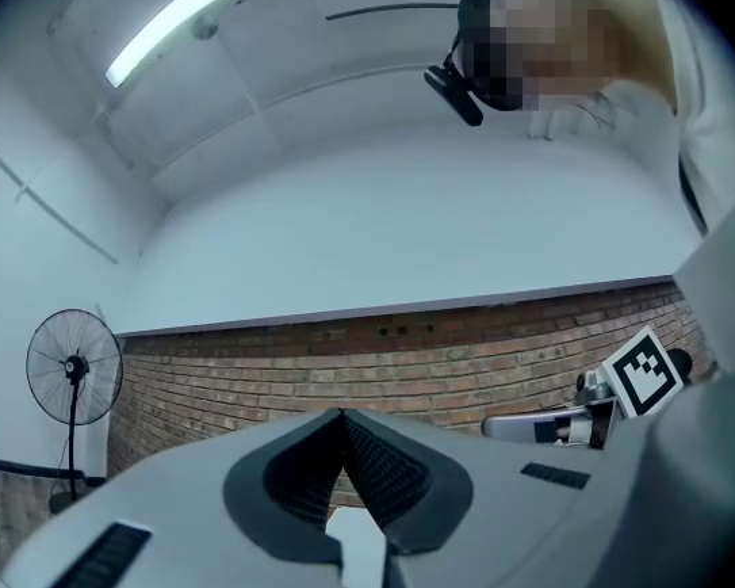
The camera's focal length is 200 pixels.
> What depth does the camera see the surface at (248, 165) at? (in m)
1.833 metres
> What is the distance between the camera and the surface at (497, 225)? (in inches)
35.7 inches
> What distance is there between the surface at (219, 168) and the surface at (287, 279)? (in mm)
2044 millimetres
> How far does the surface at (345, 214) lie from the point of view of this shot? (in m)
1.086 metres
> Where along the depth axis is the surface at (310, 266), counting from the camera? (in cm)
94.6 centimetres
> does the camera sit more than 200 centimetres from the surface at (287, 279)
No
